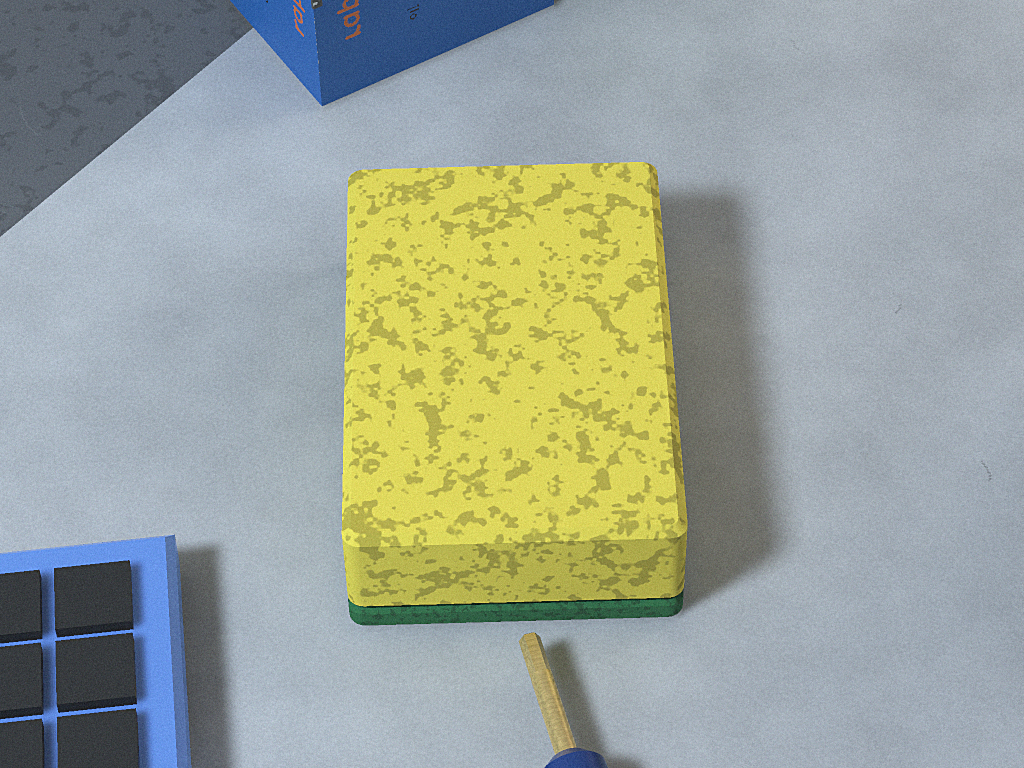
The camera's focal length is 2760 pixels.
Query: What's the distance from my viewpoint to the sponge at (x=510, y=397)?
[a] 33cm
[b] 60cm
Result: b
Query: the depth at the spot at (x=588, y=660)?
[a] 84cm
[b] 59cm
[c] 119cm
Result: b
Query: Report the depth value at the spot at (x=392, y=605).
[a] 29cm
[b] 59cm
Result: b
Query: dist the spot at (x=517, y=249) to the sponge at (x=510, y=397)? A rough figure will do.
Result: 4cm
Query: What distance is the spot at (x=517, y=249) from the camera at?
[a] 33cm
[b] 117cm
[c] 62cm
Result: c
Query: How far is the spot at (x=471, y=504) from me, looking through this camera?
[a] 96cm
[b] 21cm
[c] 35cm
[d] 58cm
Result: d
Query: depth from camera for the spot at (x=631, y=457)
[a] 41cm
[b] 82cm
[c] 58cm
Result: c
